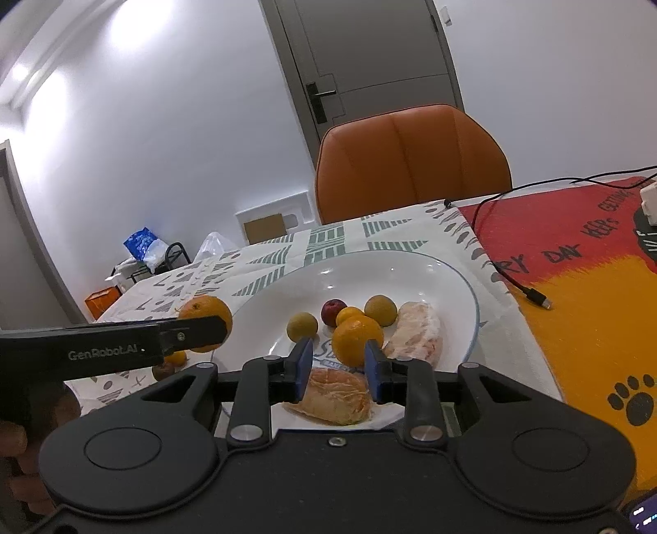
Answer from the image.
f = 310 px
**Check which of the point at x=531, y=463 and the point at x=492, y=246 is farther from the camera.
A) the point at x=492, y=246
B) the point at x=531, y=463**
A)

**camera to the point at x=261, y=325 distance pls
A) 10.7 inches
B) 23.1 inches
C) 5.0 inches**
A)

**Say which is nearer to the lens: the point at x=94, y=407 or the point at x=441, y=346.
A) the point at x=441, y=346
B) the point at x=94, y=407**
A)

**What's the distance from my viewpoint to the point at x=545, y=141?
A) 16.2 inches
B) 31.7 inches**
B)

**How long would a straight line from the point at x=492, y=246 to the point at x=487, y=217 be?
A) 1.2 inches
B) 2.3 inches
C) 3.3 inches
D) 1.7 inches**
C)

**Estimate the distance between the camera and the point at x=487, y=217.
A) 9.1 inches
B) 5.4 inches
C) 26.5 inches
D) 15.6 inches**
D)

